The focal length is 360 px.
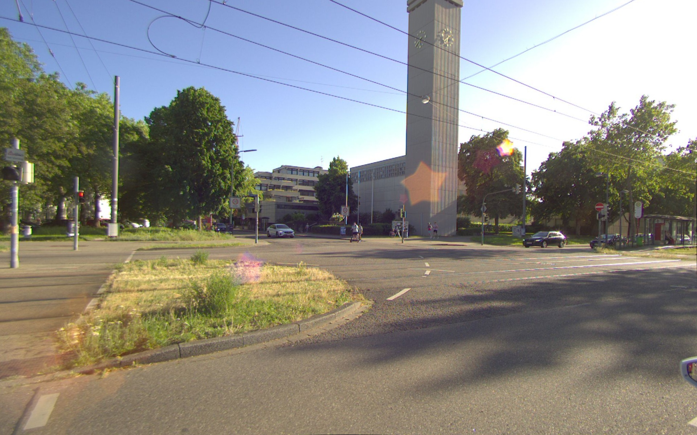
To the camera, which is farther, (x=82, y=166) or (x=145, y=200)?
(x=145, y=200)

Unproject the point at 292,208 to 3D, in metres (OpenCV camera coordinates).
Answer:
(-13.11, -2.53, 79.58)

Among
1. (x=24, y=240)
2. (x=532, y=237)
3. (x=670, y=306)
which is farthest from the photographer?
(x=532, y=237)

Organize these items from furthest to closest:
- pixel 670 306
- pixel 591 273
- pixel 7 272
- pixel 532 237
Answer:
pixel 532 237 → pixel 591 273 → pixel 7 272 → pixel 670 306

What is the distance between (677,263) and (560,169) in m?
48.5

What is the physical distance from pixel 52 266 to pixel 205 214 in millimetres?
37694

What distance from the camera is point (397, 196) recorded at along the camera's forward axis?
73.0 metres

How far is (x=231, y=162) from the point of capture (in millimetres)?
41359

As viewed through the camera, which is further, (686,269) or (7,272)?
(686,269)

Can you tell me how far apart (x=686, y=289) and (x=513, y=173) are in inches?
1988

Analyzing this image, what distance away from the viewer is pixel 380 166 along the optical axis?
78101 millimetres

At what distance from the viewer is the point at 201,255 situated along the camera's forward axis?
11320 mm

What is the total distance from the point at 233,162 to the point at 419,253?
31.4m

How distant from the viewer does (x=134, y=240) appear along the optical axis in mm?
22142

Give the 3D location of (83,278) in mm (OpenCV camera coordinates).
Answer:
(-5644, 1195, 7532)

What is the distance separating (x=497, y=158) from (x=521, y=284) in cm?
5289

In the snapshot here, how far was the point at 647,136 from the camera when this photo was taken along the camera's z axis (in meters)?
31.4

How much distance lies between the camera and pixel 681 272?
1141cm

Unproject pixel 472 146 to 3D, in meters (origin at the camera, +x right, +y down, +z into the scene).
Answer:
(20.08, -11.77, 59.06)

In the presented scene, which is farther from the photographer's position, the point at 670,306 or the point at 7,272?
the point at 7,272

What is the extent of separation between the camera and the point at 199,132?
1511 inches

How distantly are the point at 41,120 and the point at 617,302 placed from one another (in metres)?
34.2

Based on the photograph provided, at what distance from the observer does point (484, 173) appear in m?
57.8
